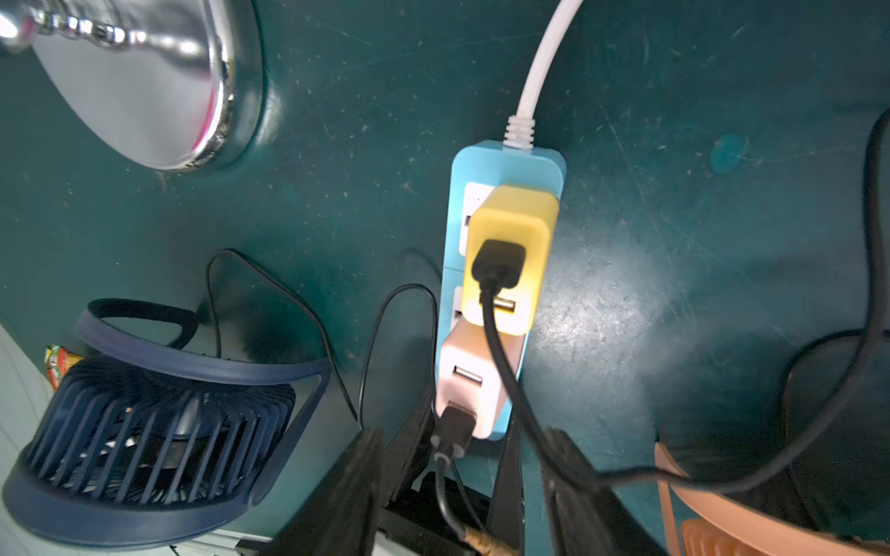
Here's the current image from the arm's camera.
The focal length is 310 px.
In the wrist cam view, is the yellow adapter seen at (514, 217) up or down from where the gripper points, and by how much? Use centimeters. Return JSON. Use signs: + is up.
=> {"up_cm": 5.7}
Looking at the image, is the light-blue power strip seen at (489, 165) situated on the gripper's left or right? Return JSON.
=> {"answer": "right"}
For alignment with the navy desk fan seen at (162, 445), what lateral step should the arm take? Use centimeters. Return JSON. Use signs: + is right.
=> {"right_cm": -16.2}
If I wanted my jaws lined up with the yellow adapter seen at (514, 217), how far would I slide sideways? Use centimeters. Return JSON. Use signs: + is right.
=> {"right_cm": 2.1}
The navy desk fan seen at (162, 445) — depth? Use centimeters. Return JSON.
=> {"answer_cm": 17.5}
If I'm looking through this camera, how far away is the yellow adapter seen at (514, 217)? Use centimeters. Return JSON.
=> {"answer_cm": 10.4}
